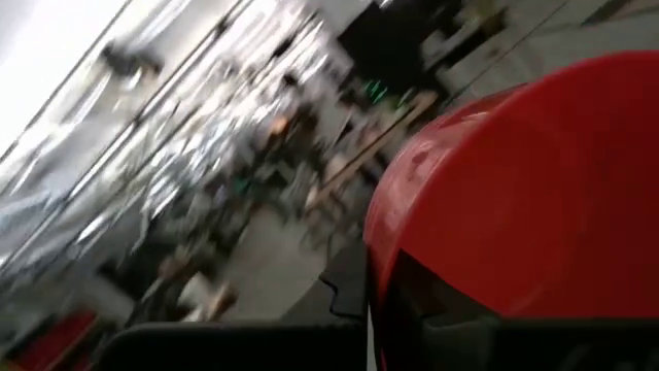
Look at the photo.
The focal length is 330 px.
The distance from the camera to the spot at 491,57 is 248.8cm.
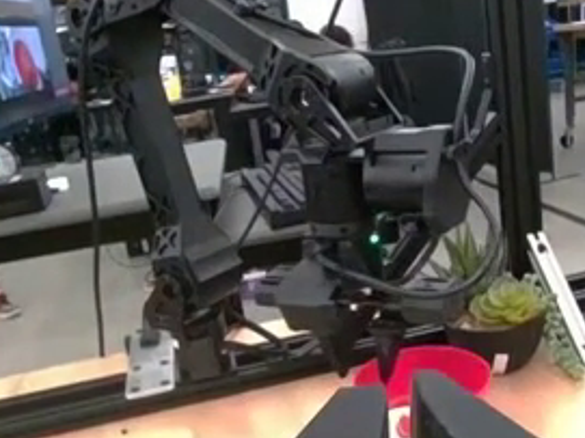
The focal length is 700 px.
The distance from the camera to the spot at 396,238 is 54.1cm.
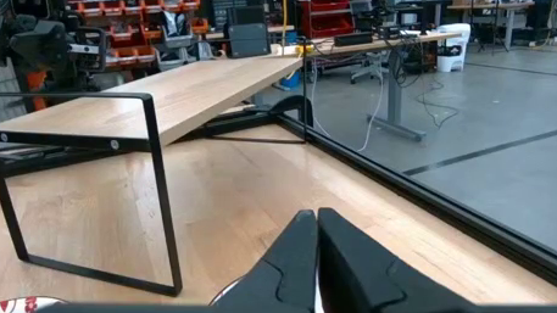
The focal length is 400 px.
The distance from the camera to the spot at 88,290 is 36.4cm.
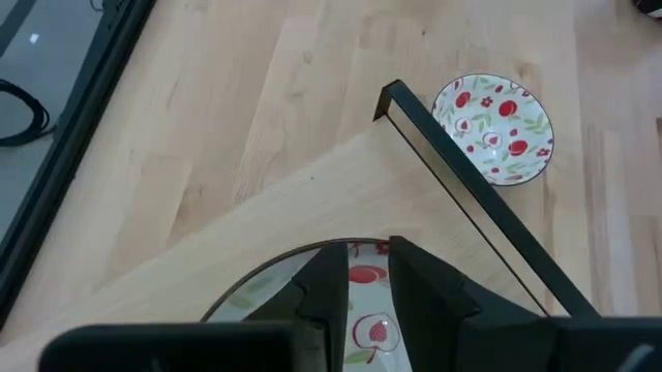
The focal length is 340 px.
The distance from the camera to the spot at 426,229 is 19.3cm.
